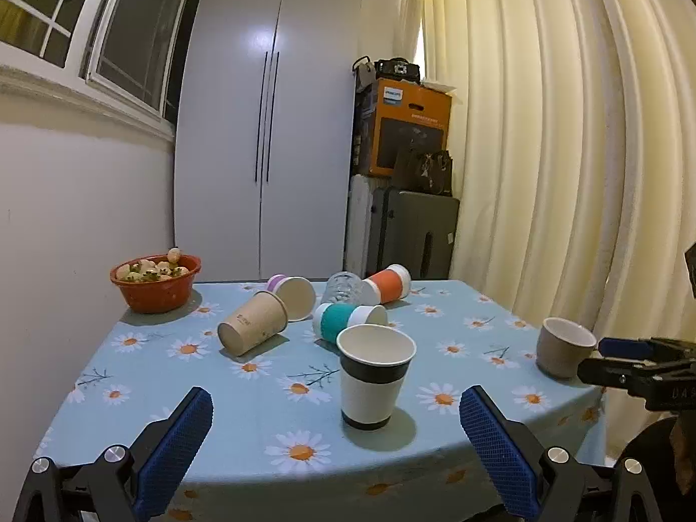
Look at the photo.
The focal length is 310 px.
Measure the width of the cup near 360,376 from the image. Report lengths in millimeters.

~59 mm.

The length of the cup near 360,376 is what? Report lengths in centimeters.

~10.7 cm.

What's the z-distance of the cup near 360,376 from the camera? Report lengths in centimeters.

~26.6 cm.

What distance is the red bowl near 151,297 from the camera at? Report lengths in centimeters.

~45.9 cm.

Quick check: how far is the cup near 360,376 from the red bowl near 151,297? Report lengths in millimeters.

~395 mm.

